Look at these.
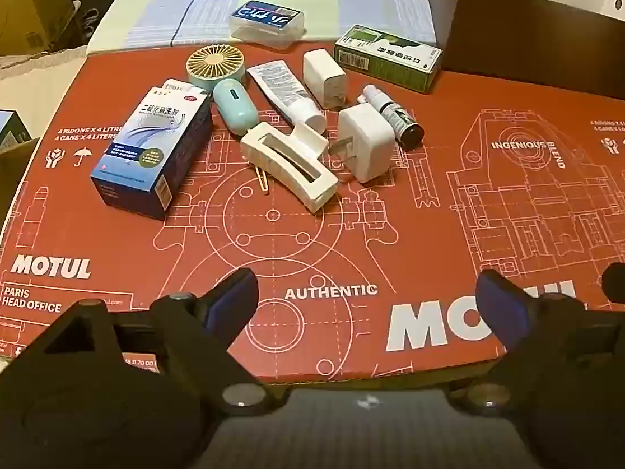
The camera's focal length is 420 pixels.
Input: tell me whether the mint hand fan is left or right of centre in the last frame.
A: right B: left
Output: B
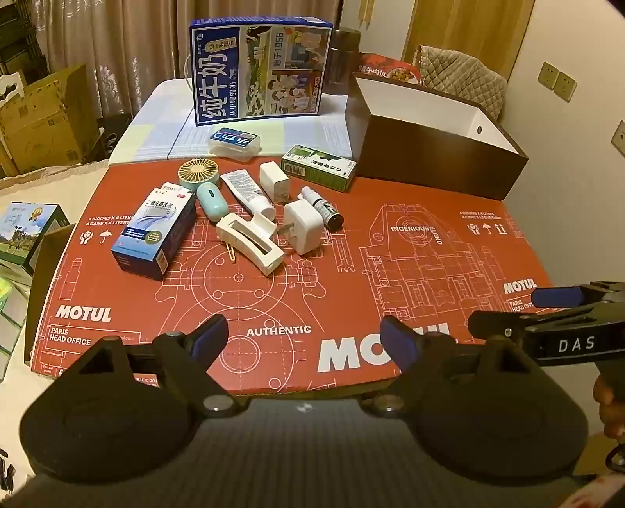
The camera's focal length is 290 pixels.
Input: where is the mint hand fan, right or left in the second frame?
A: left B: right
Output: A
